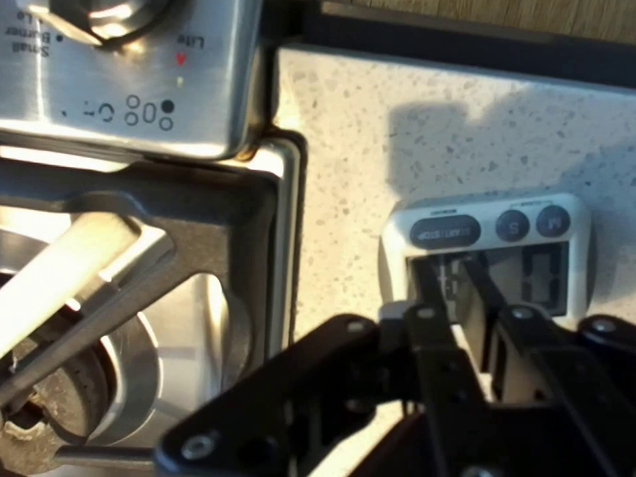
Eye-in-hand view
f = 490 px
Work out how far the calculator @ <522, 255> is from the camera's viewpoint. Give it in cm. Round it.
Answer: ~18 centimeters
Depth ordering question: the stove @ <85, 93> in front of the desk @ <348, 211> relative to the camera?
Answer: Yep
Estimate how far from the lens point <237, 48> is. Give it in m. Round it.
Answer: ~0.16 meters
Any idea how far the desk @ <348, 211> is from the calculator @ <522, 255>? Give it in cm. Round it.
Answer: ~7 centimeters
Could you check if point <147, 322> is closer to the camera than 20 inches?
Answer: Yep
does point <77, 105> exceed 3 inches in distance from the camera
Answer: Yep
